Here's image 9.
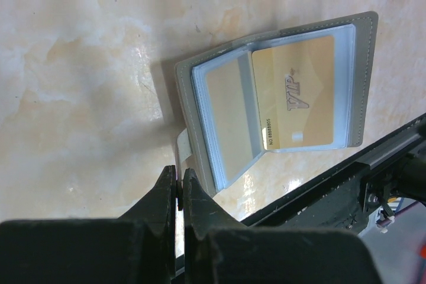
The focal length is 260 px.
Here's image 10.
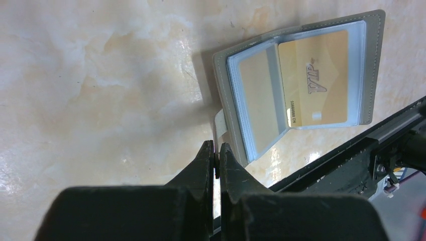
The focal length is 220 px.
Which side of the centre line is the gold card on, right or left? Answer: right
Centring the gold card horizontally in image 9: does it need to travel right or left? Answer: left
